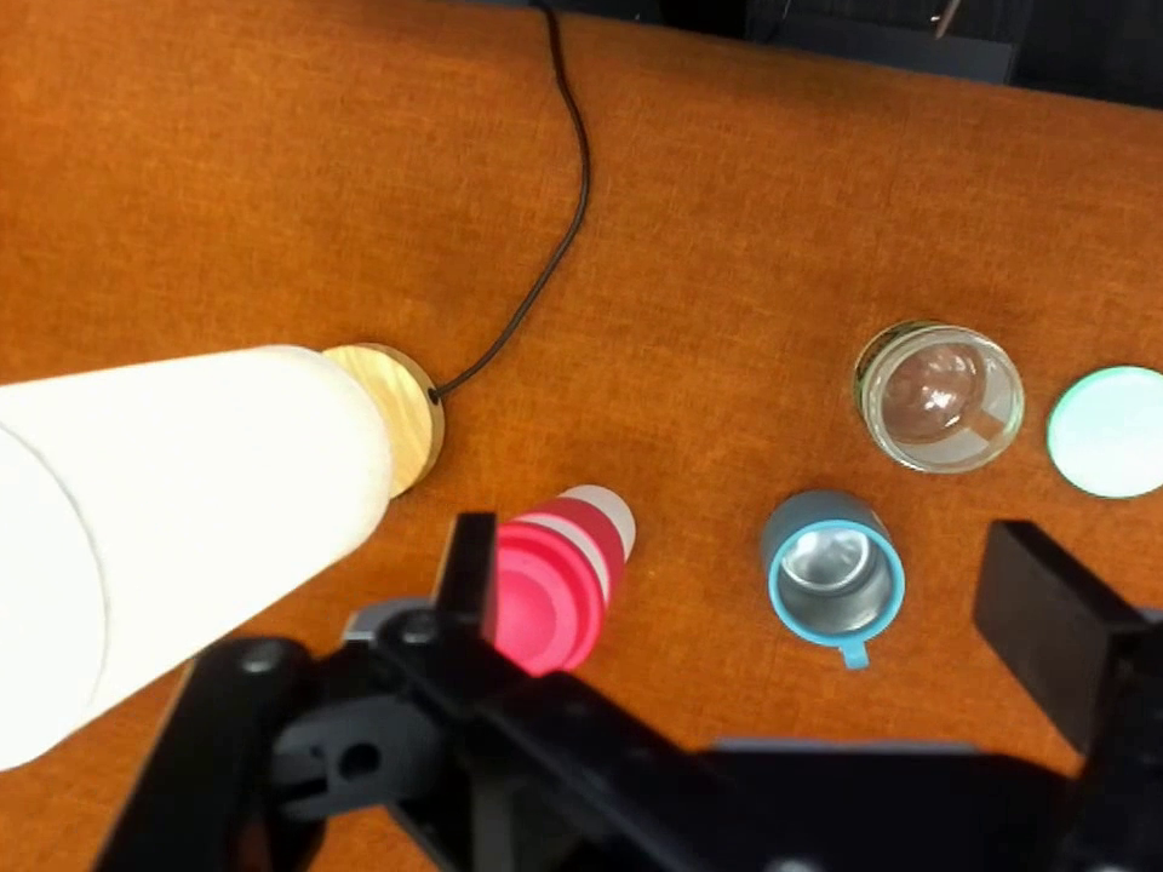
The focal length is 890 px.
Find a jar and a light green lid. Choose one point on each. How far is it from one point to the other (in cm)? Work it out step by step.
Jar: pixel (938, 396), depth ≈ 52.9 cm
Light green lid: pixel (1123, 432), depth ≈ 57.3 cm
Gap in the image plane ≈ 13.9 cm
Depth gap = 57.3 - 52.9 = 4.4 cm
Distance = √(gap in the image plane² + depth gap²) = √(13.9² + 4.4²) = 14.6 cm
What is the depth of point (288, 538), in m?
0.458
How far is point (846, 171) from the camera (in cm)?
59.8
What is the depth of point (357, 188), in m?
0.662
